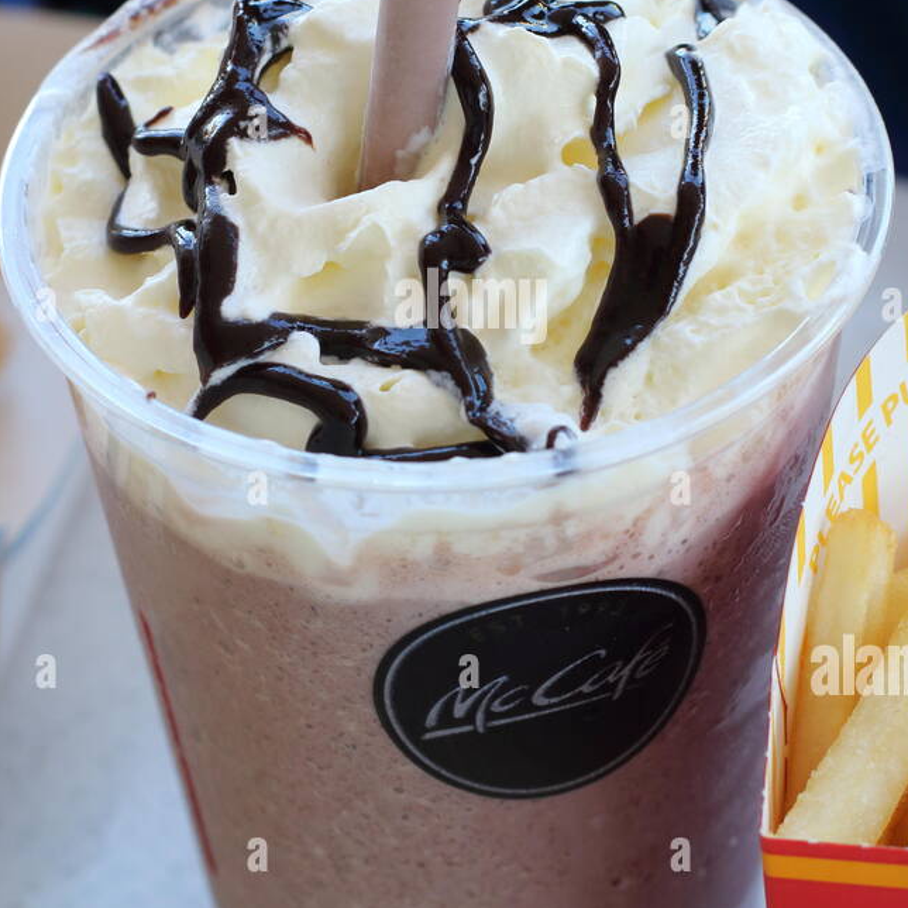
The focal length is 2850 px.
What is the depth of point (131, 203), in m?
0.32
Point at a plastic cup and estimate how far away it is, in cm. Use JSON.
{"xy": [458, 697], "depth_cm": 30.7}
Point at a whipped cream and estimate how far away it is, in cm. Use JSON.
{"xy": [509, 205], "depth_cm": 30.4}
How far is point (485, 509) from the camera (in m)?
0.29
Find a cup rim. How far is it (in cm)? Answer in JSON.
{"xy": [403, 473], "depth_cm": 28.5}
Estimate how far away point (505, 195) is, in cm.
30.5
